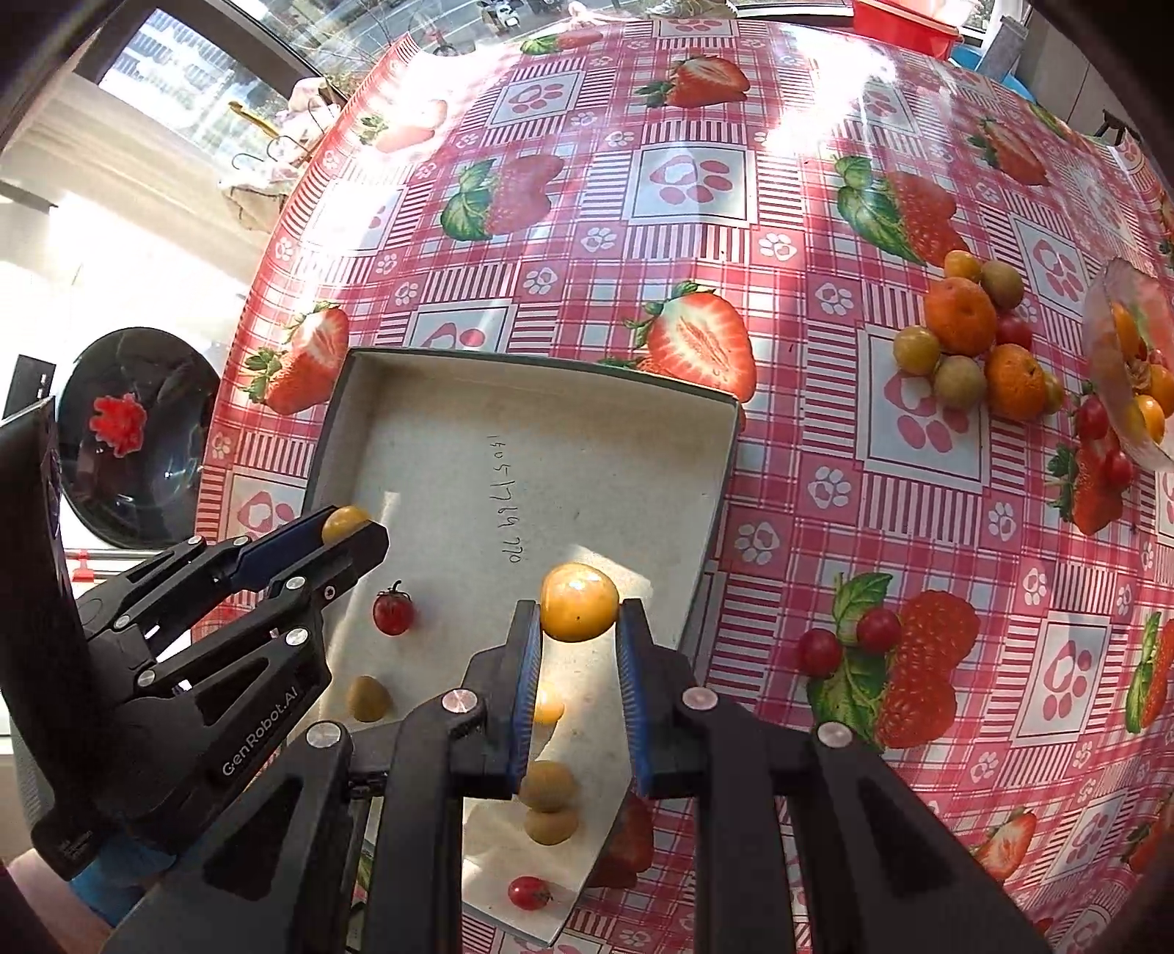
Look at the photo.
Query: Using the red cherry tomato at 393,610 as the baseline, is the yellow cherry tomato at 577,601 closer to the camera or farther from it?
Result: closer
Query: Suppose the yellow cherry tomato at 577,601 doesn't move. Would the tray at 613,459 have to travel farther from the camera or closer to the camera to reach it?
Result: closer
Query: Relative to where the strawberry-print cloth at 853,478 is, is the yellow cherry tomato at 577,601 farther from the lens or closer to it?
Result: closer
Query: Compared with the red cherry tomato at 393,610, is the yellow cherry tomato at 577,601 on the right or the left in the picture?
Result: right
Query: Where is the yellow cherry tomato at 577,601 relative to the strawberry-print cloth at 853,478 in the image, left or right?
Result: left
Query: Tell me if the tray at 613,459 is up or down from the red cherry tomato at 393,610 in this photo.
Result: up
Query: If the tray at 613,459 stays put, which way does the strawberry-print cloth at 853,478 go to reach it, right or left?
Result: left
